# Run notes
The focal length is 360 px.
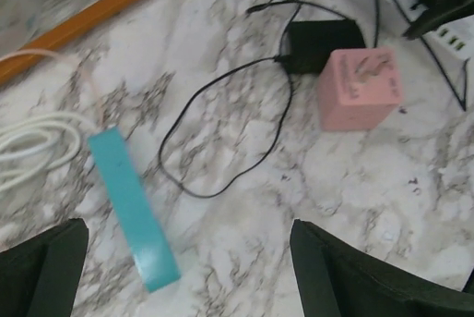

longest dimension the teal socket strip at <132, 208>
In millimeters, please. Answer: 154
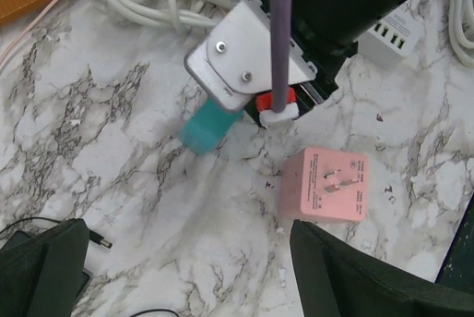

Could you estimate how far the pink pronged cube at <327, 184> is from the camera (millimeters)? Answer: 311
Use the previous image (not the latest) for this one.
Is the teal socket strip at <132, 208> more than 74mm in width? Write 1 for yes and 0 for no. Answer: 0
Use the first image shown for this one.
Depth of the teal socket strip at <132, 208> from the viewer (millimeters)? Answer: 330
